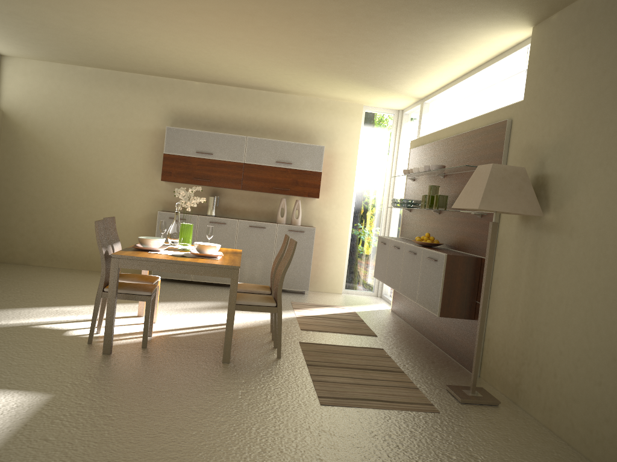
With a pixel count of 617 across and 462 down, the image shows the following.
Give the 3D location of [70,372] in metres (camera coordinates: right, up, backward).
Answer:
(-1.65, -0.98, -3.70)

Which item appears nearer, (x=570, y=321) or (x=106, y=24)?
(x=570, y=321)

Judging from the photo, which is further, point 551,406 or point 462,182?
point 462,182

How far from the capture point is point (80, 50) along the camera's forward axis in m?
6.89

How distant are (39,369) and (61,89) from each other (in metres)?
5.38

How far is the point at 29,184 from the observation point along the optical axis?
782 cm

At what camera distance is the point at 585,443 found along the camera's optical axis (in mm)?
3237

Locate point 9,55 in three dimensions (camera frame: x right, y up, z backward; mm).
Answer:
(-4251, 2504, -7593)

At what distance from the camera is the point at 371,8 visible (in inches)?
173

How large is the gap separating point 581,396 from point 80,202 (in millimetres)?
6990

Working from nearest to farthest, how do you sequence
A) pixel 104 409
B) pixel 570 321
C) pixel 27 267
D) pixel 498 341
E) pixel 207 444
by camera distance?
pixel 207 444 → pixel 104 409 → pixel 570 321 → pixel 498 341 → pixel 27 267

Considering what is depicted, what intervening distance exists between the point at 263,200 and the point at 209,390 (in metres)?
4.82

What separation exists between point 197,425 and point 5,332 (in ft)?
7.76

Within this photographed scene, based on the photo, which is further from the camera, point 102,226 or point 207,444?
point 102,226

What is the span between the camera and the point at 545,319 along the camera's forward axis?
379 cm

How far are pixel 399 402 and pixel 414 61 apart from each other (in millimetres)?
3629

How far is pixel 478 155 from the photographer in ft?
16.7

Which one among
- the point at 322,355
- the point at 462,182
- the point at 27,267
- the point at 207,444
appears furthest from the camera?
the point at 27,267

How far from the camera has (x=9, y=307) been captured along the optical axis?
17.5 feet

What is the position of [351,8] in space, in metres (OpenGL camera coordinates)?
(0.36, 1.85, -4.43)

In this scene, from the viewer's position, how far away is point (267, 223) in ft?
25.9

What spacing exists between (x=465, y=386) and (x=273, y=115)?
206 inches

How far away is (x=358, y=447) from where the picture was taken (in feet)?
9.90
